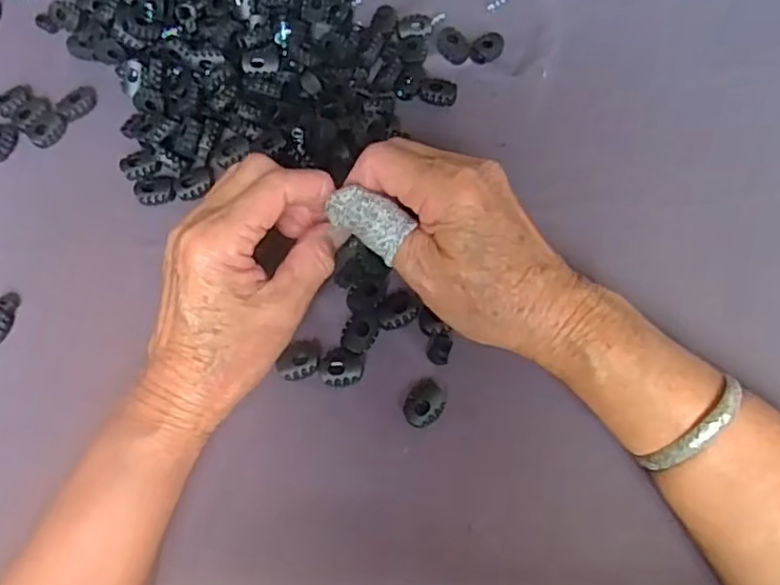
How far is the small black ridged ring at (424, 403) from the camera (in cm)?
32.6
